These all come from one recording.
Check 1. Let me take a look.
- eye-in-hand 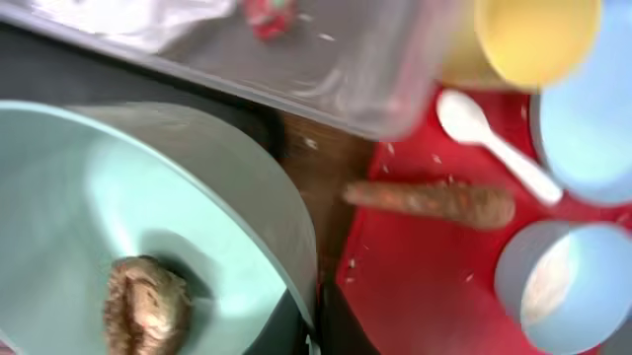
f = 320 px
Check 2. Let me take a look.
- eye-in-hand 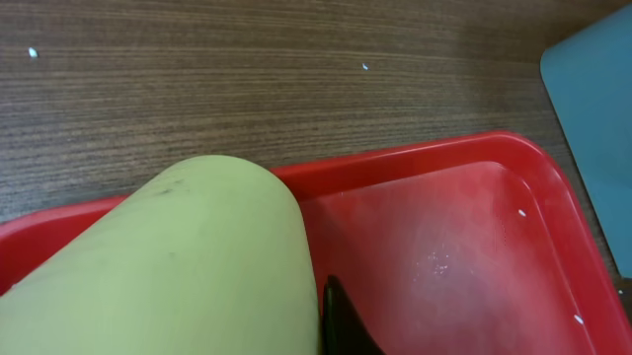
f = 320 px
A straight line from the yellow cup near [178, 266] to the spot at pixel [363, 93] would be 5.7 in long.
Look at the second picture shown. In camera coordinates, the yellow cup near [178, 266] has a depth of 2.8 in.
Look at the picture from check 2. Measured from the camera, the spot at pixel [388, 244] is 6.4 in away.
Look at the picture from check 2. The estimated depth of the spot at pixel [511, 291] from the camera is 7.0 in.
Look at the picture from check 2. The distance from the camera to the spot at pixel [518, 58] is 9.3 in.
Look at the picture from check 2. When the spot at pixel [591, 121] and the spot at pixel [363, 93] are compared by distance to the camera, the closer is the spot at pixel [363, 93].
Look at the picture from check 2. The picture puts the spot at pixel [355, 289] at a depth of 5.9 in.
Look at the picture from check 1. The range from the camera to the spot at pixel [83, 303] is 5.0 in.
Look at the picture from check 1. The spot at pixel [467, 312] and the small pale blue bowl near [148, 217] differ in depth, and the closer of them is the small pale blue bowl near [148, 217].
